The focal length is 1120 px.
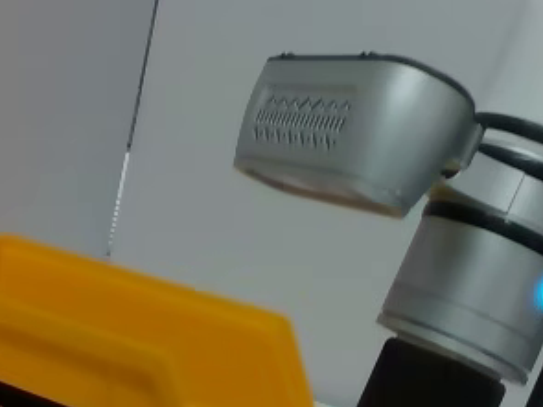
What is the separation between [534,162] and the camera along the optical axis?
0.369m

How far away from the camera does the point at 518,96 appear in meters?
0.381

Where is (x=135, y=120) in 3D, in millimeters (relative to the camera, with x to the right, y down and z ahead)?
(-108, -66, 895)

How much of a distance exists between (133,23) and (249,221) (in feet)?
0.575

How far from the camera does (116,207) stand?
0.905m

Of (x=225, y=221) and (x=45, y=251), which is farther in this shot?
(x=225, y=221)

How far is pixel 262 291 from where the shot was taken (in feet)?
2.877

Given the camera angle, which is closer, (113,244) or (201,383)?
(201,383)

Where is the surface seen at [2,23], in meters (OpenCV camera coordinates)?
(-0.166, -0.112, 0.700)

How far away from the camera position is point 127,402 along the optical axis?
1.493ft

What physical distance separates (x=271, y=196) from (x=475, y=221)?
0.501 metres

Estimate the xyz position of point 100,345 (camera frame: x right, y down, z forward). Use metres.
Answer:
(-0.070, 0.058, 0.454)

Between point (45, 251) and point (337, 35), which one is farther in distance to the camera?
point (337, 35)

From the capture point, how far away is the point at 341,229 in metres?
0.853

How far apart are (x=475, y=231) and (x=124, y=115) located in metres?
0.548

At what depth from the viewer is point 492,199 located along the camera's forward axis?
1.211ft

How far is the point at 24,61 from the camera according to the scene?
73.3 cm

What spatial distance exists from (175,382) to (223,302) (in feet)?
0.416

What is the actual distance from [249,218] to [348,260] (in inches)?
3.35

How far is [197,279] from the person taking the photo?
0.892 metres

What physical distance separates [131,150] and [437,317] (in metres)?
0.565
